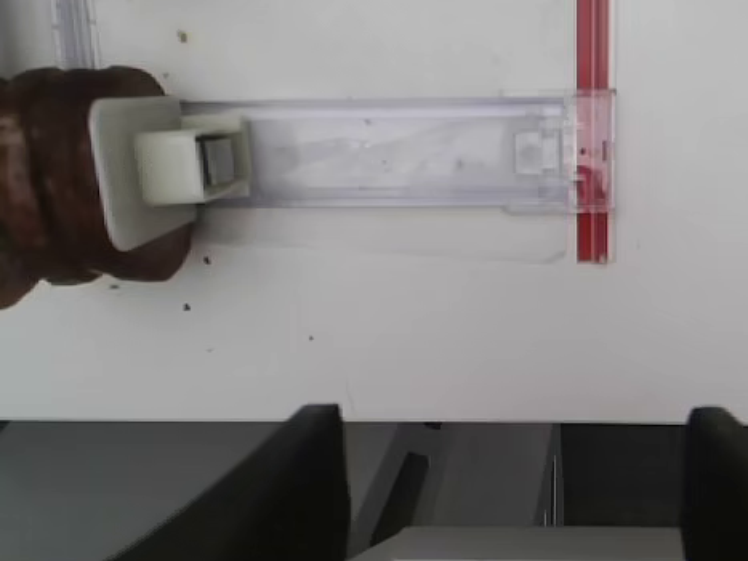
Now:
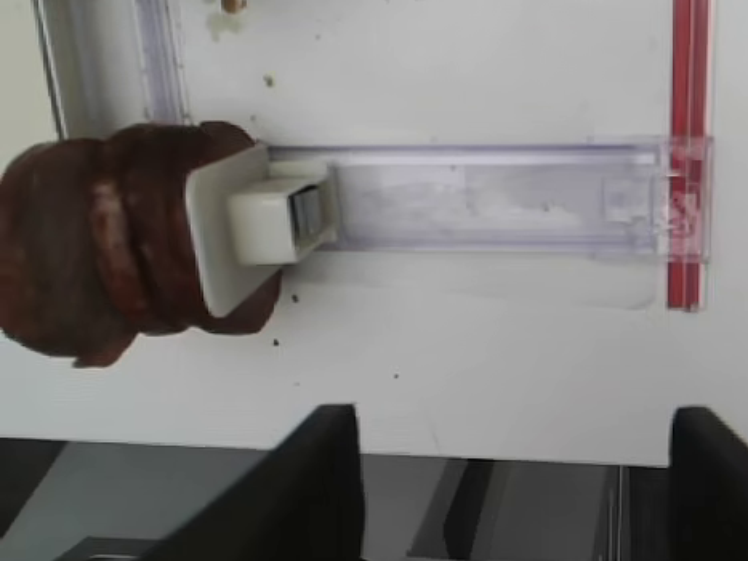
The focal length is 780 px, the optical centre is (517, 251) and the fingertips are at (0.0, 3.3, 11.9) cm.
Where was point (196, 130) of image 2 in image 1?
[103, 72]
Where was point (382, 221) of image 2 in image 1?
[296, 177]
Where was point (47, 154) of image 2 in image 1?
out of view
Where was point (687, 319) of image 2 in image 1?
[598, 272]
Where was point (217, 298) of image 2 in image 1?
[121, 232]
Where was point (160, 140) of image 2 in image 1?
[66, 78]
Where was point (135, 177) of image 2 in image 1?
[39, 111]
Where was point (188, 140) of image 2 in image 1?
[94, 80]
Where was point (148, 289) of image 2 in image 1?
[49, 224]
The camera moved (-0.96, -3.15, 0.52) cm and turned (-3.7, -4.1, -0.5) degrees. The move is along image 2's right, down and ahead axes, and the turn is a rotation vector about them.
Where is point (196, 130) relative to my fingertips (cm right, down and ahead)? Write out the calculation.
Same point in image 1: (103, 72)
Lens distortion: small
Without the rotation = (103, 72) rotated by (3.7, 4.1, 0.5) degrees = (168, 22)
Shift in y = 22 - 130 = -108 px
Pixels from centre = 22 - 251 = -229 px
Depth = (focal length * move down - pixels from centre * move ahead) / shift = (780 * (-3.15) - (-229) * 0.52) / (-108) = (-2457 - (-119.08)) / (-108) = -2337.92 / (-108) = 21.6 cm
Right of the camera = (x - centre x) * depth / focal length = (196 - 517) * 21.6 / 780 = -8.9 cm
Down from the camera = (y - centre y) * depth / focal length = (130 - 251) * 21.6 / 780 = -3.4 cm
From the fingertips = (right, down, depth) - fingertips = (-8.9, -3.4, 21.6) - (0.0, 3.3, 11.9) = (-8.9, -6.7, 9.7) cm
Would the fingertips close on that exact spot? no
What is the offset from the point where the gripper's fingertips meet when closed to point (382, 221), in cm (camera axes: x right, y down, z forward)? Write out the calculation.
Same point in image 1: (296, 177)
Lens distortion: small
Without the rotation = (296, 177) rotated by (3.7, 4.1, 0.5) degrees = (355, 126)
Shift in y = 126 - 221 = -95 px
Pixels from centre = 126 - 251 = -125 px
Depth = (focal length * move down - pixels from centre * move ahead) / shift = (780 * (-3.15) - (-125) * 0.52) / (-95) = (-2457 - (-65)) / (-95) = -2392 / (-95) = 25.2 cm
Right of the camera = (x - centre x) * depth / focal length = (382 - 517) * 25.2 / 780 = -4.4 cm
Down from the camera = (y - centre y) * depth / focal length = (221 - 251) * 25.2 / 780 = -1.0 cm
From the fingertips = (right, down, depth) - fingertips = (-4.4, -1.0, 25.2) - (0.0, 3.3, 11.9) = (-4.4, -4.3, 13.3) cm
Would the fingertips close on that exact spot? no
